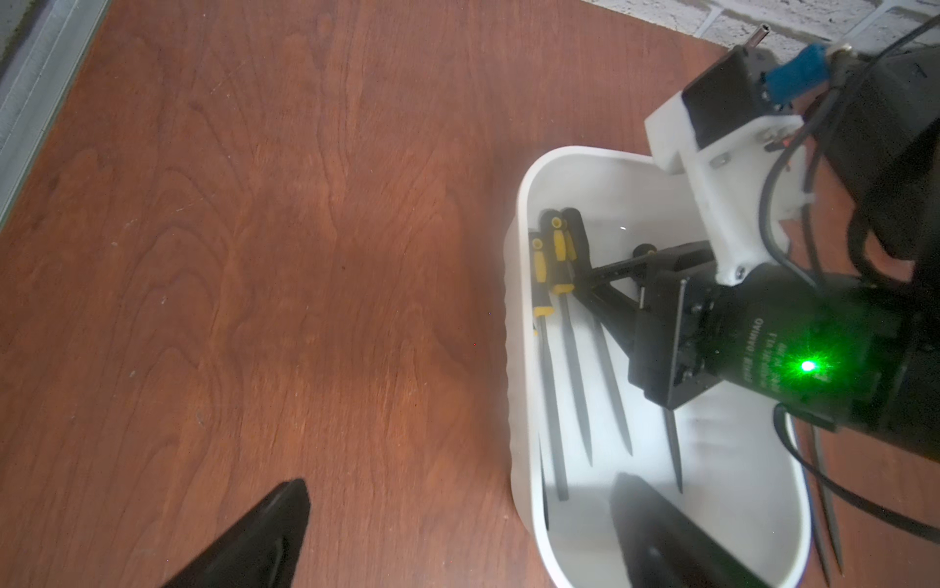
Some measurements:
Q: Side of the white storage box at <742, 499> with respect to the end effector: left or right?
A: right
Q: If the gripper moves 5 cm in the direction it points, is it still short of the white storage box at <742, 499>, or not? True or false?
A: true
